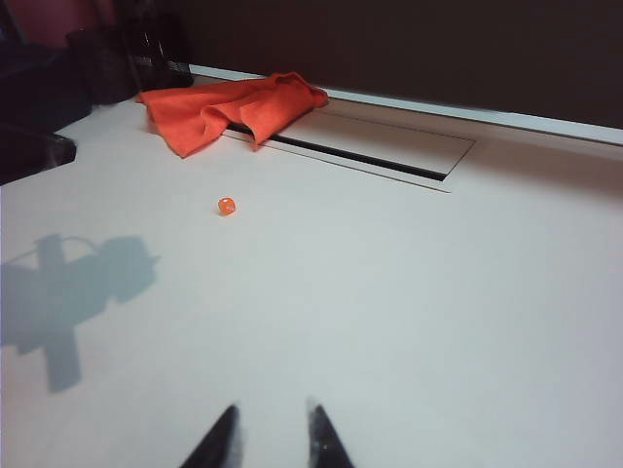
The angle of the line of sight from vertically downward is 52 deg.
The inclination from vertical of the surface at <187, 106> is 40 deg.
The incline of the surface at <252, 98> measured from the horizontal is 5 deg.
